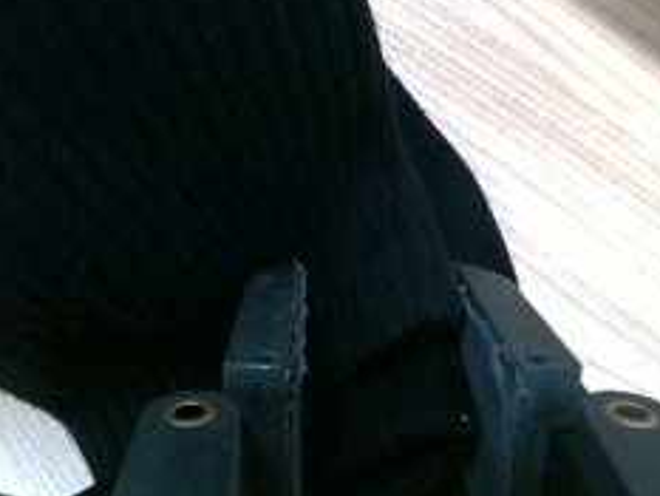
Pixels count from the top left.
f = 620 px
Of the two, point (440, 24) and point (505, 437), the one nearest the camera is point (505, 437).
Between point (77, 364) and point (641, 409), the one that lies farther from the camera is point (77, 364).
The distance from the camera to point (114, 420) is 3.7 in.
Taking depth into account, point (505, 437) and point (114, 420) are 2.3 in apart.
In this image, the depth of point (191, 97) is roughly 3.0 in.
